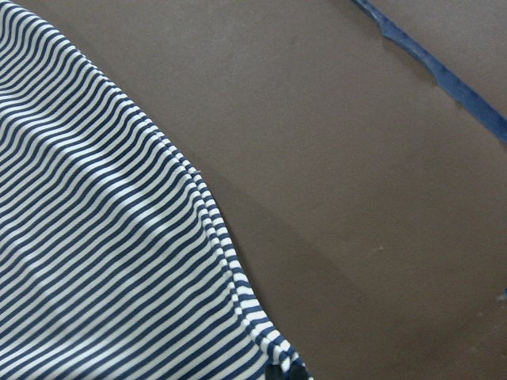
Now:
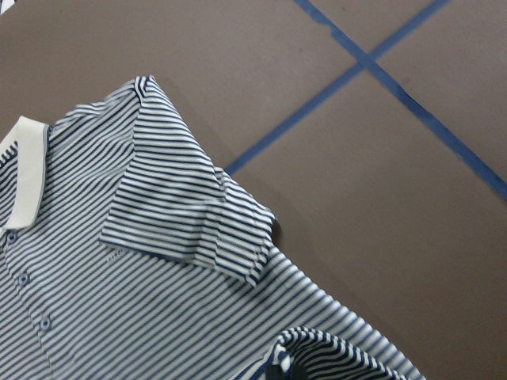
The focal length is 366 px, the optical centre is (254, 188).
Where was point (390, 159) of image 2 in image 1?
out of view
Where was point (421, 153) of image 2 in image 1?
out of view
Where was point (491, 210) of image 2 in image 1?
out of view
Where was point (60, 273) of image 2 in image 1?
out of view
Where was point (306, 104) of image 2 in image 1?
out of view
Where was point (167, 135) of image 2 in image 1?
out of view
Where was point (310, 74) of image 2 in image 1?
out of view
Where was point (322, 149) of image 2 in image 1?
out of view
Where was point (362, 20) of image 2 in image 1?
out of view
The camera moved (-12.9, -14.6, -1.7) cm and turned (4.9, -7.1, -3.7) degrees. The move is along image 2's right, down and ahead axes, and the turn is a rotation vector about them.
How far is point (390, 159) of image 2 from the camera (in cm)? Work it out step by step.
Match in image 1: out of view, so can't triangulate
Depth ~ 29.3 cm
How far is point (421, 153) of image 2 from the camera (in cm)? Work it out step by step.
Match in image 1: out of view, so can't triangulate
Depth ~ 28.8 cm
